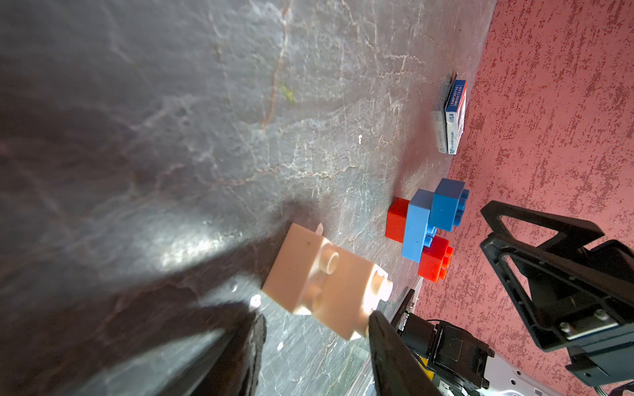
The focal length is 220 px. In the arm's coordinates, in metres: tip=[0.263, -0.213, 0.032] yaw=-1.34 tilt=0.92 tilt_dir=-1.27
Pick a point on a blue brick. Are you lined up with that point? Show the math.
Blue brick: at (419, 231)
Where the gripper would land, going straight down: (315, 323)
Gap right in the picture ≈ 0.154 m
Gap up in the picture ≈ -0.031 m, after correcting for the viewing angle (in raw pixels, the point is above the landing spot)
Picture right, in the arm's axes = (cos(yaw), sin(yaw)) = (cos(-1.34), sin(-1.34)) = (0.229, -0.973)
Picture up, in the arm's axes = (-sin(yaw), cos(yaw)) = (0.973, 0.229)
Move = gap right × picture right + gap up × picture up = 0.154 × (0.229, -0.973) + (-0.031) × (0.973, 0.229) = (0.005, -0.157) m
New position = tip + move = (0.263, -0.213) + (0.005, -0.157) = (0.268, -0.370) m
Distance to move = √(0.005² + (-0.157)²) = 0.157 m
Lined up (within 0.02 m)? 0.157 ≥ 0.02, so no
